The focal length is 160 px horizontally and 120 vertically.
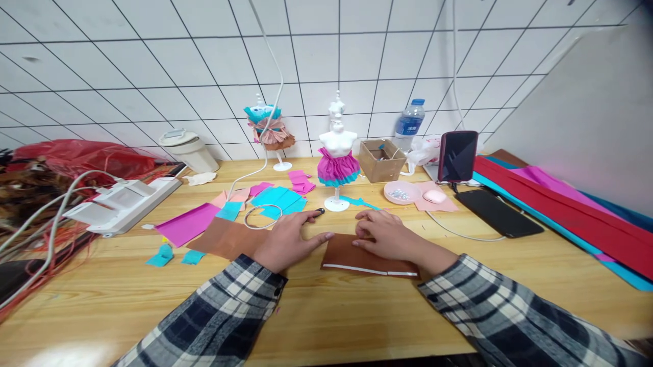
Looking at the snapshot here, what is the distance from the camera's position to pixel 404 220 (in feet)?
1.167

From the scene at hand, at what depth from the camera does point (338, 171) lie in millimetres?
267

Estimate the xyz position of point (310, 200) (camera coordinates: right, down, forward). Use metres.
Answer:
(-0.055, 0.052, 0.411)

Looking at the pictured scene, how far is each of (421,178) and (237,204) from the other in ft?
1.693

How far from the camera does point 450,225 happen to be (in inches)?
13.58

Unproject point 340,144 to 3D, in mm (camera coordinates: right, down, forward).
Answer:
(12, -81, 233)

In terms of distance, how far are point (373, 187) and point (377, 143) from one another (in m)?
0.194

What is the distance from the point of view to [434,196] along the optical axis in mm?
398

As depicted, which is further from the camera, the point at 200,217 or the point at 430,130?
the point at 430,130

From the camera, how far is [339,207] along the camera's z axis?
0.390 meters

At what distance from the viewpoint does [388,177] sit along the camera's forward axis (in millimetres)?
445

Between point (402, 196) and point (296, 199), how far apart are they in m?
0.276

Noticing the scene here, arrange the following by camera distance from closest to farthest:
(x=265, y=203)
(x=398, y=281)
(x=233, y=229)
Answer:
(x=398, y=281) → (x=233, y=229) → (x=265, y=203)

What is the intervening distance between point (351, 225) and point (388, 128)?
0.589m

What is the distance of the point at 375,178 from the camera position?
450 mm

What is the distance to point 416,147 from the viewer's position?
1.682ft

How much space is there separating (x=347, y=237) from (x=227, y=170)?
0.490m

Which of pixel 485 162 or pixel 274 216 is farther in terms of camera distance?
pixel 485 162

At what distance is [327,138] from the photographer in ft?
0.757

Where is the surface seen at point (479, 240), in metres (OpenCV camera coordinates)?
(0.289, 0.142, 0.311)

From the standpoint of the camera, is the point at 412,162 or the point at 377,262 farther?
the point at 412,162

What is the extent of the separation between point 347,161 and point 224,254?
1.060 feet

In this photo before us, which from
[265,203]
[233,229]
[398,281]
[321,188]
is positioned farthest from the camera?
[321,188]
